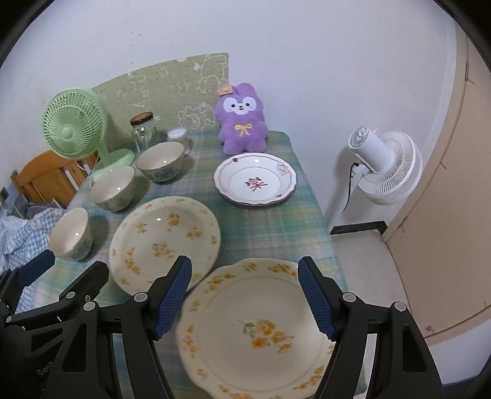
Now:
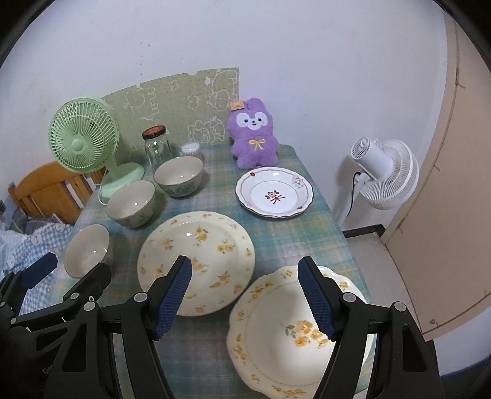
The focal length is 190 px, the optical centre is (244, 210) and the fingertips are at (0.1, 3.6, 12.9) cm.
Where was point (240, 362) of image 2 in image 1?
[187, 355]
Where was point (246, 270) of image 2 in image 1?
[208, 258]
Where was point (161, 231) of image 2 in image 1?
[136, 215]
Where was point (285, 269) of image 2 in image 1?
[249, 261]
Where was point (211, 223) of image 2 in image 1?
[183, 208]
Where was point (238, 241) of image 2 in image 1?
[206, 227]
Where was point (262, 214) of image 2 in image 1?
[237, 201]
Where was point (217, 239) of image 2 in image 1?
[187, 225]
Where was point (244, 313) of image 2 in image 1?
[200, 304]
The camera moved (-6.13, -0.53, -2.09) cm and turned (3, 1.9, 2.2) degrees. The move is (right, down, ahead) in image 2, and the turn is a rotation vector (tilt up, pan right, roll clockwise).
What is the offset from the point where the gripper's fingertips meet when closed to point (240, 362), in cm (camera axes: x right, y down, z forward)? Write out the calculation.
Match in image 1: (187, 355)
Lens distortion: too large to triangulate
Depth by eye ≈ 17.4 cm
Right of the camera ≈ -0.5 cm
Down from the camera ≈ 18.5 cm
Offset = (right, down, depth) − fingertips = (-0.5, 18.5, 17.4) − (0.1, 3.6, 12.9) = (-0.6, 14.9, 4.5) cm
Would closing now pinch that exact spot? no
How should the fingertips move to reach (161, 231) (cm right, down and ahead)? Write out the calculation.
Match in image 1: (136, 215)
Lens distortion: too large to triangulate
Depth by eye ≈ 33.7 cm
Right of the camera ≈ -15.7 cm
Down from the camera ≈ 4.0 cm
Offset = (right, down, depth) − fingertips = (-15.7, 4.0, 33.7) − (0.1, 3.6, 12.9) = (-15.8, 0.4, 20.8) cm
Would closing now pinch that exact spot? no
